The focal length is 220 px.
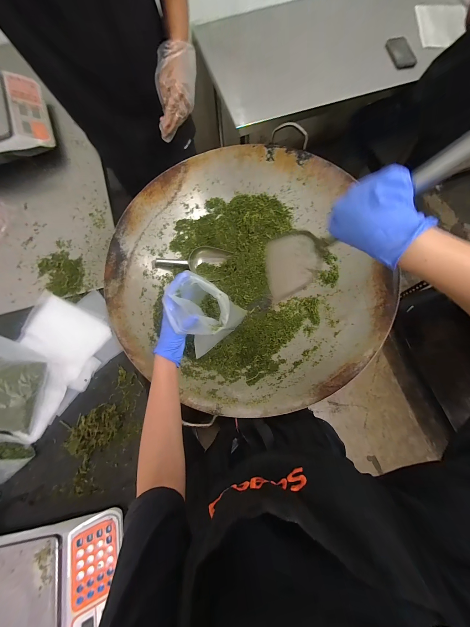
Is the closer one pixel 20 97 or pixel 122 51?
pixel 122 51

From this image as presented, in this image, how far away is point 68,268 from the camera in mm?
664

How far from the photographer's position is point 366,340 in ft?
1.837

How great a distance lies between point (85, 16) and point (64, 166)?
413mm

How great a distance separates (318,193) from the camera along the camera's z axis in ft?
2.366

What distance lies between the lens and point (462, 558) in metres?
0.146

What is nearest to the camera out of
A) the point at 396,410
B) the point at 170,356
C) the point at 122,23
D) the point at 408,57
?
the point at 170,356

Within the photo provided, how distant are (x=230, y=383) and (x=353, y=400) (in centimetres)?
110.6

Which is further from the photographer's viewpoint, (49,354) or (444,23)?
(444,23)

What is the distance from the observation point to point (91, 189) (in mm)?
732

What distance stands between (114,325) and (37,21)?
2.229ft

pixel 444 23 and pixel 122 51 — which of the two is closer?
pixel 122 51

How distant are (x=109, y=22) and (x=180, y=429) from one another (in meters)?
0.924

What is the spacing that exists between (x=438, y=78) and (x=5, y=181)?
1619 mm

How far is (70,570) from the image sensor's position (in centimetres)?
42.0

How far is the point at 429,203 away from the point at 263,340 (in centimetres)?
199.9

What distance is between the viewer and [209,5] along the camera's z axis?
101.1 centimetres

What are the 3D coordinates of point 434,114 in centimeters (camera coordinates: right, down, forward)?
(84.2, -84.2, 92.3)

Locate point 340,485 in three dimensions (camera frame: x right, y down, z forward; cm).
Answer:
(11.0, 17.9, 22.7)

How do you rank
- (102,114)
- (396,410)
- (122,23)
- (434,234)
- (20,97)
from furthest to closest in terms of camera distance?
(396,410), (20,97), (102,114), (122,23), (434,234)

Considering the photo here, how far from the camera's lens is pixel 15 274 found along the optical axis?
673 mm

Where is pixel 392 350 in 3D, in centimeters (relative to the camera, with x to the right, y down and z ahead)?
(102.2, 23.7, 142.1)

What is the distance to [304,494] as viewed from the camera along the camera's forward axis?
0.217m
